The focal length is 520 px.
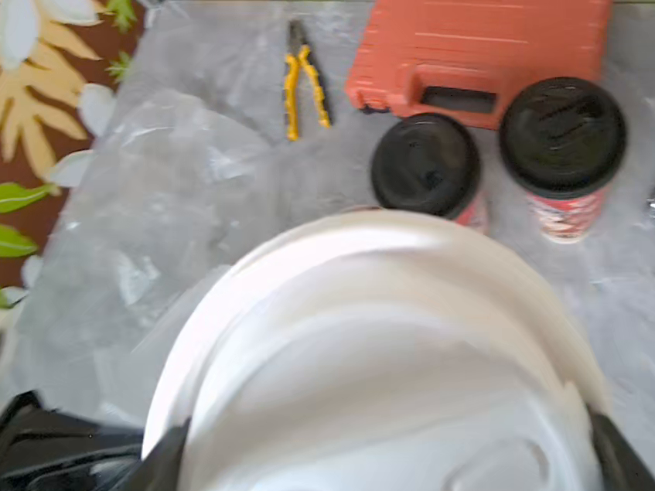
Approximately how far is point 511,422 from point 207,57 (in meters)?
0.78

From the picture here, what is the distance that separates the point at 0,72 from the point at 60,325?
33.3 centimetres

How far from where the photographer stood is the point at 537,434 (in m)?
0.08

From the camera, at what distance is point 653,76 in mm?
500

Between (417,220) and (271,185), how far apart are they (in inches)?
22.72

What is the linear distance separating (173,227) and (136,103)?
233 millimetres

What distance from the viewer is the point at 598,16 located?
48.2 cm

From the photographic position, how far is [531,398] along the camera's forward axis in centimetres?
8.1

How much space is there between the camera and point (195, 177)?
686 millimetres

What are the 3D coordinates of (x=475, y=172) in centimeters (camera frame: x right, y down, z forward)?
(11.1, -5.1, 37.5)

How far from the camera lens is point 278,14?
73.6 cm

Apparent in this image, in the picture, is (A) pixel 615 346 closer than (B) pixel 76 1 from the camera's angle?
Yes

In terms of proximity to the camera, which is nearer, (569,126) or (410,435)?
(410,435)

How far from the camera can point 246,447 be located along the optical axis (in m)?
0.09

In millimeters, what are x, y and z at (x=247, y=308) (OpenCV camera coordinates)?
(-14, 10, 96)

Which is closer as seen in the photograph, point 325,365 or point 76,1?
point 325,365

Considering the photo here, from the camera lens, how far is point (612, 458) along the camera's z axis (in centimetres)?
8.4
